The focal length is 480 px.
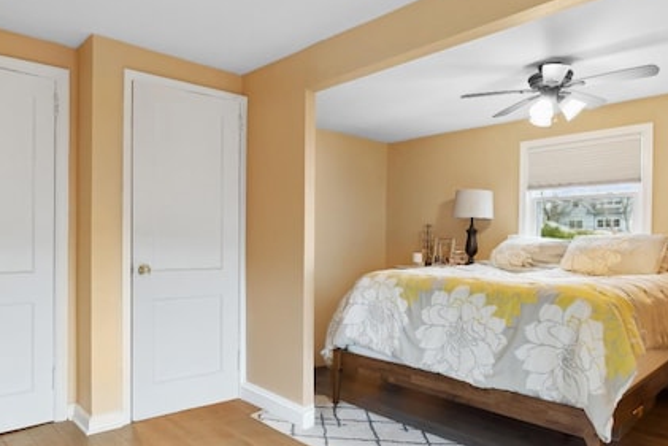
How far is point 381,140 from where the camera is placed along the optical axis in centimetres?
543

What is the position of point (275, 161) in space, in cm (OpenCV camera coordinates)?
(-41, -41, 320)

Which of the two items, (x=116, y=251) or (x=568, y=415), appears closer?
(x=568, y=415)

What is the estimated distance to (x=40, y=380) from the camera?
105 inches

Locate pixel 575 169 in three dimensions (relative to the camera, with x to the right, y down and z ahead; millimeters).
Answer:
(2065, -460, 4358)

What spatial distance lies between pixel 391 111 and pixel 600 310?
2498 millimetres

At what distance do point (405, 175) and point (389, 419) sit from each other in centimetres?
302

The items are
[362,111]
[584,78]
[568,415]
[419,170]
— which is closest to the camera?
[568,415]

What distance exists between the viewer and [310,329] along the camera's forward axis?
3002 millimetres

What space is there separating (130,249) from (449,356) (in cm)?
199

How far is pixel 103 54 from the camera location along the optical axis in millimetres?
2744

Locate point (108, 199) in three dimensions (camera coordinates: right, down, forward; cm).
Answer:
(-135, -14, 275)

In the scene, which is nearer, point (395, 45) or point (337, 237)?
point (395, 45)

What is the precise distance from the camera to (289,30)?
8.97ft

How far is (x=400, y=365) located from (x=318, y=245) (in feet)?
6.30

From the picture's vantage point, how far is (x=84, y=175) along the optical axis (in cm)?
276

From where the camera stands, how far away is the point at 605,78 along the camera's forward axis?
9.60ft

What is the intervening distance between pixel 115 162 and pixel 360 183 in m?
2.94

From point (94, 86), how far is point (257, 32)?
3.29 feet

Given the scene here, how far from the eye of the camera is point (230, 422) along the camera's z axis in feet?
9.54

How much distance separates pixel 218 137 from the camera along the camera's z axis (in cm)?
327

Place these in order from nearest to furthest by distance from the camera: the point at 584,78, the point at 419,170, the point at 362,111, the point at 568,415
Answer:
1. the point at 568,415
2. the point at 584,78
3. the point at 362,111
4. the point at 419,170

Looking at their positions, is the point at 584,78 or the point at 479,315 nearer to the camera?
the point at 479,315
